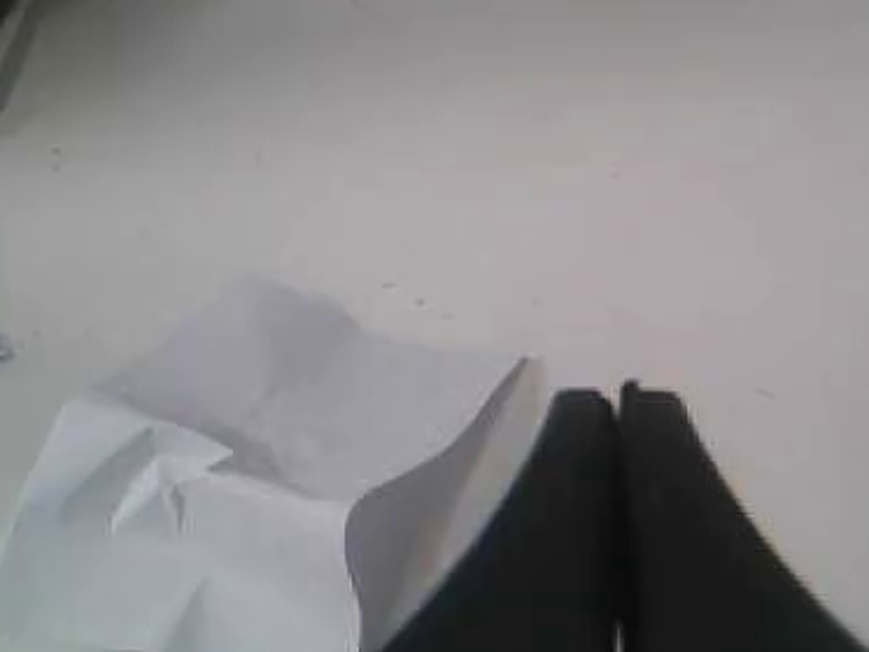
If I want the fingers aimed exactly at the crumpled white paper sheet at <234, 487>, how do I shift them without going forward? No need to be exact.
96 millimeters to the left, 109 millimeters down
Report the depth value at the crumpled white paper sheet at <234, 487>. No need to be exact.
About 297 millimeters
